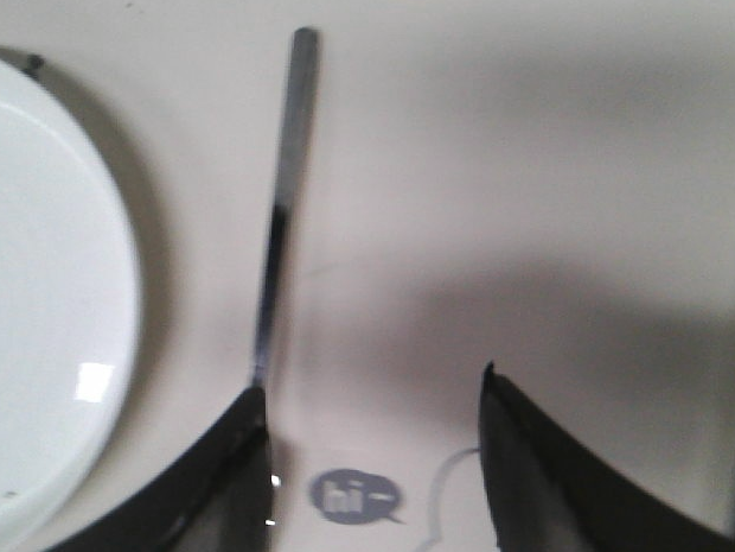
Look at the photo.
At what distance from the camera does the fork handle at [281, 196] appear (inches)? The depth is 7.6 inches.
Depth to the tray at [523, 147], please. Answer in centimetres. Roughly 18.6 centimetres.
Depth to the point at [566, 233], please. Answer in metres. Somewhere near 0.186 metres.
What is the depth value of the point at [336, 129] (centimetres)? It's 19.2 centimetres away.
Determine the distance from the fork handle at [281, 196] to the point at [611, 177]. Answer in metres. 0.105 metres or so.
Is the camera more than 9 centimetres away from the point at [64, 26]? Yes.
